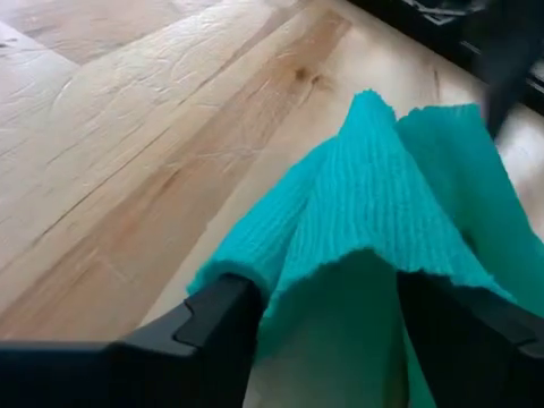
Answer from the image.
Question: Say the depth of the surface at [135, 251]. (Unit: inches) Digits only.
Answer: 4.5

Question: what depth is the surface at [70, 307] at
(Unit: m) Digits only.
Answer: 0.097

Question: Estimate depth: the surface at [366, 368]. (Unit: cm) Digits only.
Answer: 11.2

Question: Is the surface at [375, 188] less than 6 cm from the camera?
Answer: No

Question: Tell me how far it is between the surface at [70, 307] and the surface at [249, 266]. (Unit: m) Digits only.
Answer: 0.049

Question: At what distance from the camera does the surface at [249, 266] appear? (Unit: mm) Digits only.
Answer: 88

